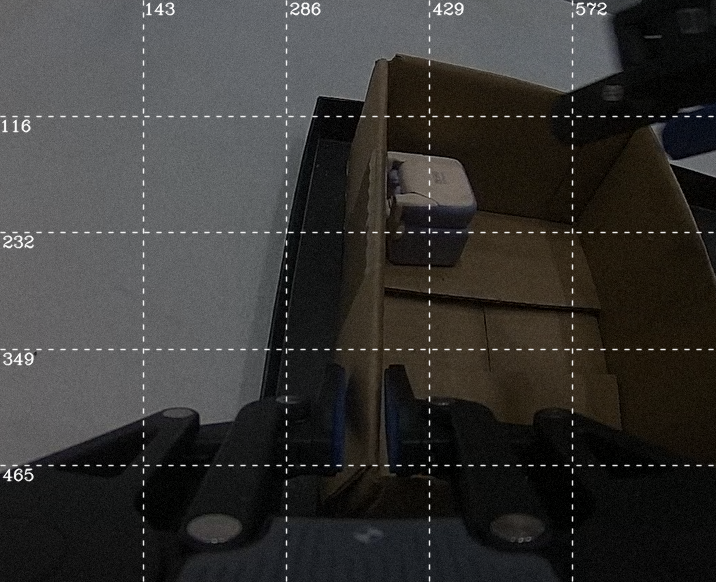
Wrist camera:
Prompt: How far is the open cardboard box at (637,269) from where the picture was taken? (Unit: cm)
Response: 24 cm

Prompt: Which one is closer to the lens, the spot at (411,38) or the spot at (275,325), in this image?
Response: the spot at (275,325)

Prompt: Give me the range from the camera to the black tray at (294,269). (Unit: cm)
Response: 26 cm

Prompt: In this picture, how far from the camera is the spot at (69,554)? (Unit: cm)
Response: 5 cm

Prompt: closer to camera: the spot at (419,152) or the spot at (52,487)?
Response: the spot at (52,487)

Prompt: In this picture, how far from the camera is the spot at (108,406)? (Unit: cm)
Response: 21 cm

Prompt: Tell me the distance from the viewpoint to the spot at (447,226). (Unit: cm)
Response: 24 cm

